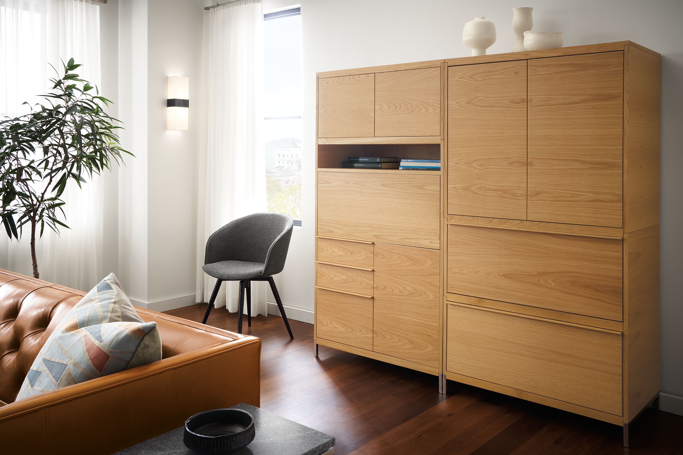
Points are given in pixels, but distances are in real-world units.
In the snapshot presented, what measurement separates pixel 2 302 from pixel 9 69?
2367 millimetres

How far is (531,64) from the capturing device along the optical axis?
254 cm

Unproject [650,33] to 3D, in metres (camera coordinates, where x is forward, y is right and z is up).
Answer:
(2.66, 1.51, 0.95)

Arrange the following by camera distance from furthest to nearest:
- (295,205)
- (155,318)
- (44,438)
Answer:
1. (295,205)
2. (155,318)
3. (44,438)

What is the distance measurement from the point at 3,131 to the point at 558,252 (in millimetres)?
3158

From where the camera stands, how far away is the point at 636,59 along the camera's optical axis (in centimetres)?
236

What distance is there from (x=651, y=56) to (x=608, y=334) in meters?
1.30

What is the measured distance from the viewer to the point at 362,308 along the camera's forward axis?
128 inches

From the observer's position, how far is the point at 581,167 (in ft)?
7.96

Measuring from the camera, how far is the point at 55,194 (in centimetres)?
412

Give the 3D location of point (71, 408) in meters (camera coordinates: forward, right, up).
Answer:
(1.24, -0.62, -0.42)

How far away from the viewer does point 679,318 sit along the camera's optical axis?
267 centimetres

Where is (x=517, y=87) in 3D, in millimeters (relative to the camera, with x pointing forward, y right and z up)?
(2586, 839, 667)

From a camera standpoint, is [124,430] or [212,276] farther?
[212,276]

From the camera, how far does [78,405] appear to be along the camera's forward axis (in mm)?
1257

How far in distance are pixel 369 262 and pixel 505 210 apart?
2.93ft

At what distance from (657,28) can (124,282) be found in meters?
4.22

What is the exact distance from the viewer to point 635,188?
241cm

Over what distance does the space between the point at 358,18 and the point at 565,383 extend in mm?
2719

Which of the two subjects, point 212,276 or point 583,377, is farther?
point 212,276

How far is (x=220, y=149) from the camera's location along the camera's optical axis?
4.54 meters

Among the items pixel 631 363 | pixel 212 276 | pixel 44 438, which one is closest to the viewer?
pixel 44 438

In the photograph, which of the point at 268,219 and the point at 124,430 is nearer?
the point at 124,430
